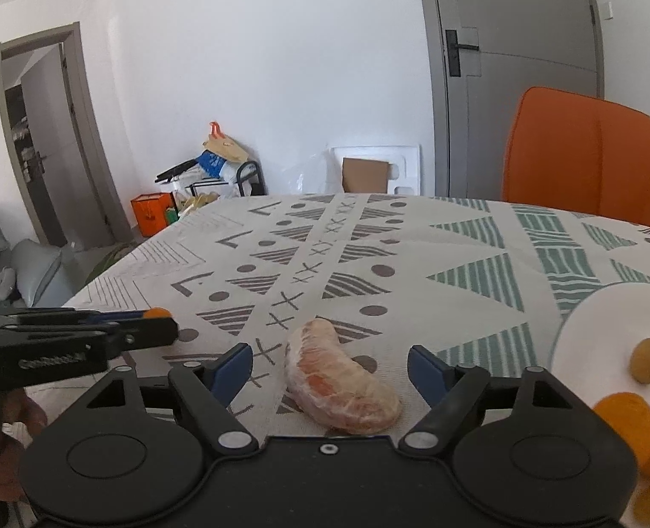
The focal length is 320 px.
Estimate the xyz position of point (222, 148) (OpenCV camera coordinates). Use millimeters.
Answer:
(-588, -666, 1676)

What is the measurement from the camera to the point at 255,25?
1.34 metres

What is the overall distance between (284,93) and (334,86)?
0.29 metres

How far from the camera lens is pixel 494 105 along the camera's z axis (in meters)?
1.18

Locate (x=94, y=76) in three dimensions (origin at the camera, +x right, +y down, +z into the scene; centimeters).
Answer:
(-180.1, -147.8, 165.4)

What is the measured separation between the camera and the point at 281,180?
1.82 metres

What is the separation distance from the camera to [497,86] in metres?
1.12

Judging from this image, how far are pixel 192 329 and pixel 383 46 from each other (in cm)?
151.9

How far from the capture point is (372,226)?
12.54 inches

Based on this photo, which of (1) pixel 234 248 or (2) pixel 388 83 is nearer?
(1) pixel 234 248

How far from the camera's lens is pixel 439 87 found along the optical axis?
1.23 metres

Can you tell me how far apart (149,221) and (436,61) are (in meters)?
2.24

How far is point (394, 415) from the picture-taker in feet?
0.46

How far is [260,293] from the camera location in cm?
24.8

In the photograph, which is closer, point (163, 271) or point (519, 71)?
point (163, 271)

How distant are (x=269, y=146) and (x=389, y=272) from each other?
1.67m

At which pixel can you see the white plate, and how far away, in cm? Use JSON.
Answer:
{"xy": [596, 332], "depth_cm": 12.7}

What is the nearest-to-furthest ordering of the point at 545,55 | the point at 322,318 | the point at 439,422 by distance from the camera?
1. the point at 439,422
2. the point at 322,318
3. the point at 545,55

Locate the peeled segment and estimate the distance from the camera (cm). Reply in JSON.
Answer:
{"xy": [341, 385], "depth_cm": 15.1}
